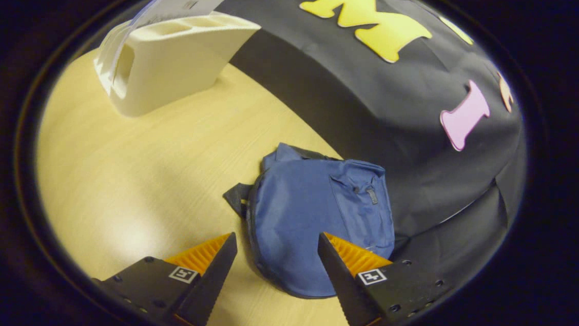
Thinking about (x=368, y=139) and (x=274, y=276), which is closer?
(x=274, y=276)

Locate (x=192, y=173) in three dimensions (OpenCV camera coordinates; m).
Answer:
(-0.135, 0.014, 0.207)

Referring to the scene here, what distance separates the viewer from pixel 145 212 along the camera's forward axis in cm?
13.3

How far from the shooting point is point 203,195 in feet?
0.656

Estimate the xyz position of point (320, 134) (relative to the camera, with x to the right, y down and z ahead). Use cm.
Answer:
(10.9, -11.2, 57.4)

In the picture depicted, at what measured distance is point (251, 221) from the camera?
0.195 m

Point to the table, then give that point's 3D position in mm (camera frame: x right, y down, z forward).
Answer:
[130,182], at (-194, 21, 136)

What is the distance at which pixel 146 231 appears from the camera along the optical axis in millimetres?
121

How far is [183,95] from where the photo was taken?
0.261m

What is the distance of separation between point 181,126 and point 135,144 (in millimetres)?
91

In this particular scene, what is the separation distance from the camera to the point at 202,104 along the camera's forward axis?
29.9 centimetres

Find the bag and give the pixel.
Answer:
[317, 224]

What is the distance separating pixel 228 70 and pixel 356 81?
1.325ft

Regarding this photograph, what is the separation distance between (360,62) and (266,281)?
0.608m

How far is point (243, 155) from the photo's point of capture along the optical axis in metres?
0.290

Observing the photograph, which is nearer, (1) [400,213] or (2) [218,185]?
(2) [218,185]

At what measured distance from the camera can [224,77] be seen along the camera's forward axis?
419 mm

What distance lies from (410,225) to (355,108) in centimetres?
63.4

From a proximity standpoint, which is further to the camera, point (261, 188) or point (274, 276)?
point (261, 188)
